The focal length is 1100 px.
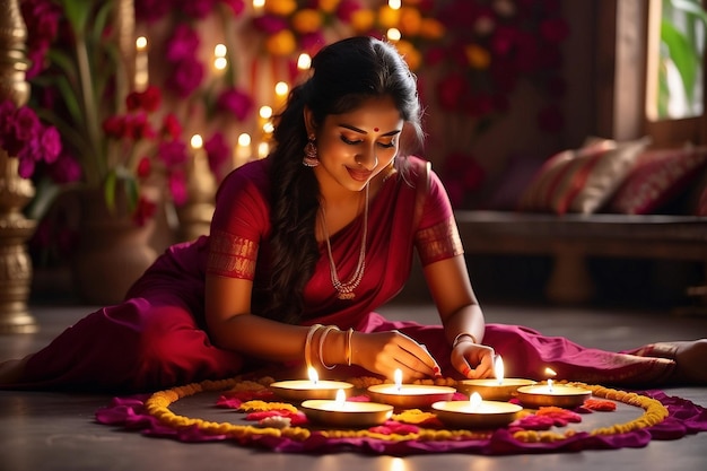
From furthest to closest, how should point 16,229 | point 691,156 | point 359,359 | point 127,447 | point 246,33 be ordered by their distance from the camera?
point 246,33, point 691,156, point 16,229, point 359,359, point 127,447

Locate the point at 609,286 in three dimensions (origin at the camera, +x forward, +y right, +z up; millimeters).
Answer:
(6066, 1413, -281)

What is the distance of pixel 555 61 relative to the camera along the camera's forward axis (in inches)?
255

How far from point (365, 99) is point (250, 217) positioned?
0.42 metres

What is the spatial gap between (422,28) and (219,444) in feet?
15.0

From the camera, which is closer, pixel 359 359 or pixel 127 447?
pixel 127 447

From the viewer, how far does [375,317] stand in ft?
10.1

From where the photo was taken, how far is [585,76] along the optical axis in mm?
6430

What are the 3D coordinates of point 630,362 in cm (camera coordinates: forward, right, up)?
(278, 70, -32)

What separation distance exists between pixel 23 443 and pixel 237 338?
0.63 metres

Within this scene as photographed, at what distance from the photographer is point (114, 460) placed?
6.37ft

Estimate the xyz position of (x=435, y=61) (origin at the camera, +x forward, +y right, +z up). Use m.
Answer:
(6.38, 0.48, 1.01)

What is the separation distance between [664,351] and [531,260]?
3652 millimetres

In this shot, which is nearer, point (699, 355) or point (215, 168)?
point (699, 355)

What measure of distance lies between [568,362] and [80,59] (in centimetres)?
328

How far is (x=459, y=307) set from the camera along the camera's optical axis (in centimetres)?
281

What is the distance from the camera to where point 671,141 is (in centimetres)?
577

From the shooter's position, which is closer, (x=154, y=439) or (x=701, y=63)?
(x=154, y=439)

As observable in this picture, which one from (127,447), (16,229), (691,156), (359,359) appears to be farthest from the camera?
(691,156)

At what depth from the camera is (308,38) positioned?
609 centimetres

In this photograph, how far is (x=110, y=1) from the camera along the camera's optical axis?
17.4ft

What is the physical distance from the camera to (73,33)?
5211 mm

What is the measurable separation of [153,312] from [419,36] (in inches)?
159
